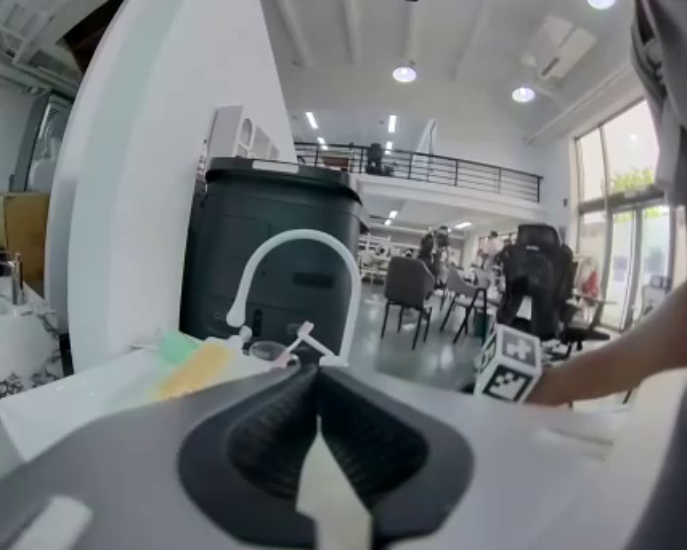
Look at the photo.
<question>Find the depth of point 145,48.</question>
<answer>0.31 metres</answer>
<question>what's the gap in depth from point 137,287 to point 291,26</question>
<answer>3.37 metres</answer>
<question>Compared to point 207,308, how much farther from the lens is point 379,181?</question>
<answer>5.14 metres</answer>
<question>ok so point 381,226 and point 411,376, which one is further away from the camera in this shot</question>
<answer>Point 381,226</answer>
